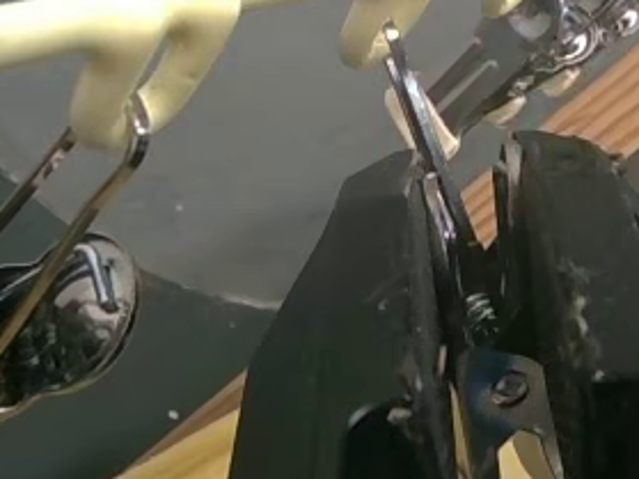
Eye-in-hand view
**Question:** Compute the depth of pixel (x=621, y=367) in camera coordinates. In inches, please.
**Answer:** Roughly 2.5 inches.

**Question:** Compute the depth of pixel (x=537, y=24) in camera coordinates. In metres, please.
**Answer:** Roughly 0.142 metres.

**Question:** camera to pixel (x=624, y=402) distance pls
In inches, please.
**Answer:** Roughly 2.6 inches.

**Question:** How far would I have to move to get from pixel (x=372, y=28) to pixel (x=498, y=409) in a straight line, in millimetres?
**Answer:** Roughly 48 millimetres.

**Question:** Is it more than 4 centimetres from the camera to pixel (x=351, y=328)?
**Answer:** Yes.

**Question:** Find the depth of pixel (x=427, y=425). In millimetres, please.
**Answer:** Roughly 67 millimetres.

